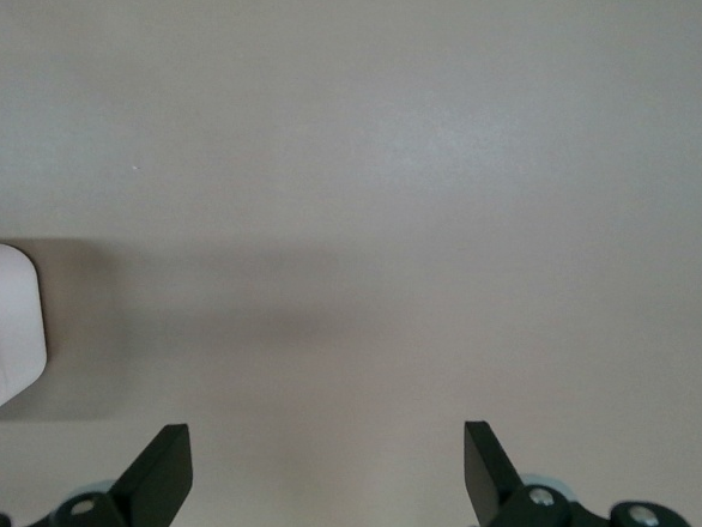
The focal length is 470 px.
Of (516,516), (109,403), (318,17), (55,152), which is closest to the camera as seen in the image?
(516,516)

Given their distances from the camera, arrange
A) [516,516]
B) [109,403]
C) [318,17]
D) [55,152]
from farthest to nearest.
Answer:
[109,403] → [55,152] → [318,17] → [516,516]

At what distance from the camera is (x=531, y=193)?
1.900 feet

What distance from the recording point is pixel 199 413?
0.649m

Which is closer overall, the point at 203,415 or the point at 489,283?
the point at 489,283

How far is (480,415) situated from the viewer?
2.074ft

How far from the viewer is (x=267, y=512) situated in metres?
0.671

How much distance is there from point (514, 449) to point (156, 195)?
1.946 ft

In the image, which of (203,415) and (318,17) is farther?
(203,415)

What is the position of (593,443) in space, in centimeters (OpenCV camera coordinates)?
(33.6, 25.0, 63.2)

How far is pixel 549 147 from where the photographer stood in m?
0.569

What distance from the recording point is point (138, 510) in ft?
0.389

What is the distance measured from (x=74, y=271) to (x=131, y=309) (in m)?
0.090

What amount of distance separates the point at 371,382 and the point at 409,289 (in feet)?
0.457

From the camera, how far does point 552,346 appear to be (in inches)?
24.07

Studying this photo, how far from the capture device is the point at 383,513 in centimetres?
66.4

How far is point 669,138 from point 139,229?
68.1cm

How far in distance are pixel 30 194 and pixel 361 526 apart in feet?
2.114

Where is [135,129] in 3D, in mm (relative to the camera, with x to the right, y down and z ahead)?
(-272, -170, 588)

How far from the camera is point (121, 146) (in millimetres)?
593

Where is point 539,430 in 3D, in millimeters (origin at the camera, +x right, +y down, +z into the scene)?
(261, 231, 632)

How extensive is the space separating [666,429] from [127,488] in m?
0.725
